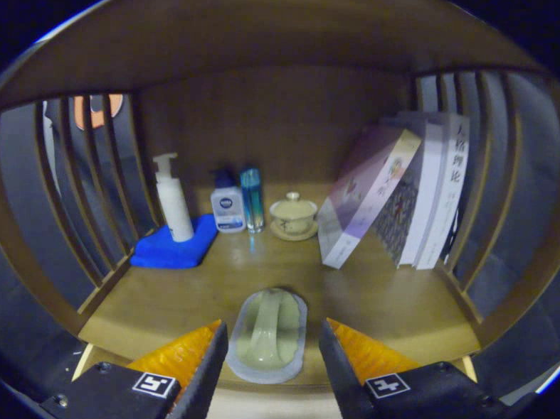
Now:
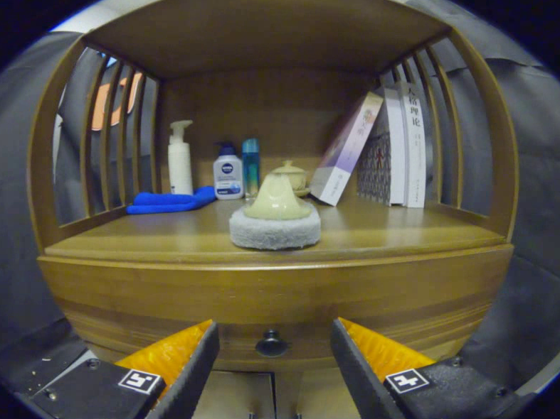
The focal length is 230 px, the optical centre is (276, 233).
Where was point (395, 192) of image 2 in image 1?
[408, 253]
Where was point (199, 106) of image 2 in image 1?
[185, 121]
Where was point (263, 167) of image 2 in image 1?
[267, 197]
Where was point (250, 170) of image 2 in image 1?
[253, 200]
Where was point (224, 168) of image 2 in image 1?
[222, 203]
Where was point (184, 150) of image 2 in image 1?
[175, 189]
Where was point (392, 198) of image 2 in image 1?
[402, 258]
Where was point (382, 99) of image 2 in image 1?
[420, 141]
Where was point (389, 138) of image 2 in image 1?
[417, 193]
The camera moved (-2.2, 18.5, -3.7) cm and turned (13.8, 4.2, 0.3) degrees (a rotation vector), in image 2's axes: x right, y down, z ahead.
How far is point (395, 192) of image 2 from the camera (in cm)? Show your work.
Same point in image 1: (408, 253)
Lens distortion: too large to triangulate
Depth ~ 33.6 cm
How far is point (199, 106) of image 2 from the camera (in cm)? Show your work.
Same point in image 1: (185, 121)
Lens distortion: too large to triangulate
Depth ~ 42.1 cm
